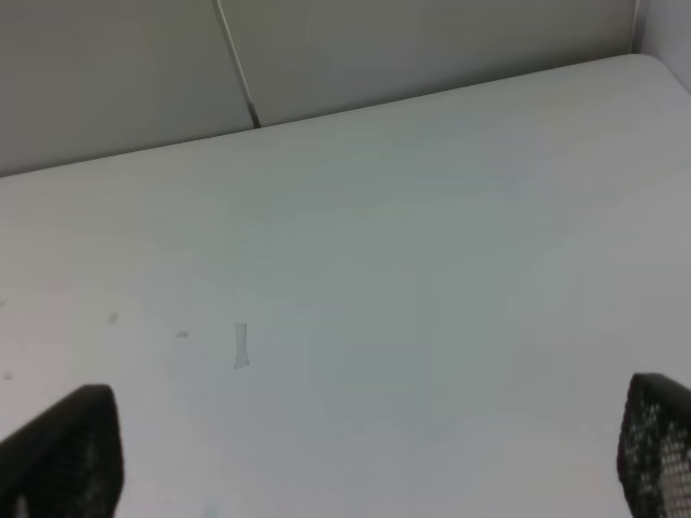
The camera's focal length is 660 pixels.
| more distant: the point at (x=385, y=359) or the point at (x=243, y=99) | The point at (x=243, y=99) |
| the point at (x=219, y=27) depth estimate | 24.9 inches |
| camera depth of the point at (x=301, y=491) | 15.6 inches |
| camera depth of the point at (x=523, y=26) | 25.7 inches |
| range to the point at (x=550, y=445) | 15.2 inches |
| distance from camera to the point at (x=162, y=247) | 23.0 inches |
